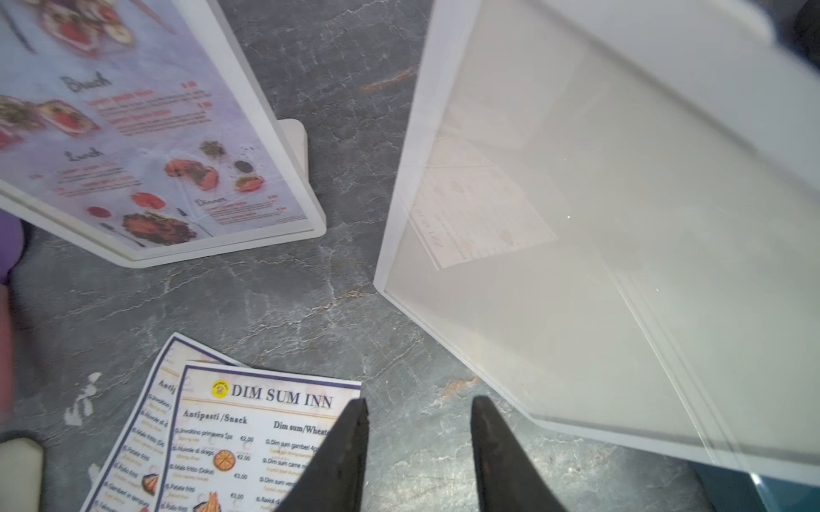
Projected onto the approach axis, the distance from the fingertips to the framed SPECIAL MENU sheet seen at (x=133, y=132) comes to 9.2 centimeters.
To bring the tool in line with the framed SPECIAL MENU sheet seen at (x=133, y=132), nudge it left.
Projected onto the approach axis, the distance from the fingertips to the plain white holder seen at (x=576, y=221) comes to 1.2 centimeters.
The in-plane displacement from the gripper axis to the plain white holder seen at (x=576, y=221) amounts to 4.5 centimeters to the right and 5.9 centimeters up.
